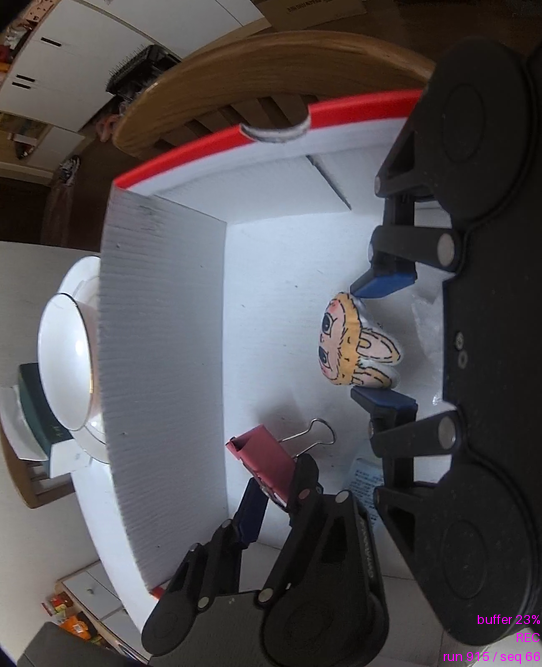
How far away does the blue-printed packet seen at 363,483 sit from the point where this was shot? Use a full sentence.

The camera is separated from the blue-printed packet seen at 363,483 by 16.1 cm.

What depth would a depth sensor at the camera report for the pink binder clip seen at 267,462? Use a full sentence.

The pink binder clip seen at 267,462 sits 17.7 cm from the camera.

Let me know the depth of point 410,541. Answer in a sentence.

The distance between the camera and point 410,541 comes out to 6.4 cm.

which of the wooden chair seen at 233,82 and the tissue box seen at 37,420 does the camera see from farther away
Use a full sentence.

Given the wooden chair seen at 233,82 and the tissue box seen at 37,420, the farther one from the lens is the tissue box.

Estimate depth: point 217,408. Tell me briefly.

The picture puts point 217,408 at a depth of 23.5 cm.

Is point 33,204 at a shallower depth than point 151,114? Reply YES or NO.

NO

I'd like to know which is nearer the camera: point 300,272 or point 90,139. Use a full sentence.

Measured from the camera, the closer of point 300,272 and point 90,139 is point 300,272.

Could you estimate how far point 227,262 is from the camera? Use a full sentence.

In this image, the depth of point 227,262 is roughly 23.1 cm.

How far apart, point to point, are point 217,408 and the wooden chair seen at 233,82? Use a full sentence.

The real-world distance between point 217,408 and the wooden chair seen at 233,82 is approximately 31.9 cm.

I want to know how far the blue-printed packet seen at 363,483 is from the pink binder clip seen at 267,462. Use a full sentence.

The actual distance between the blue-printed packet seen at 363,483 and the pink binder clip seen at 267,462 is close to 5.8 cm.

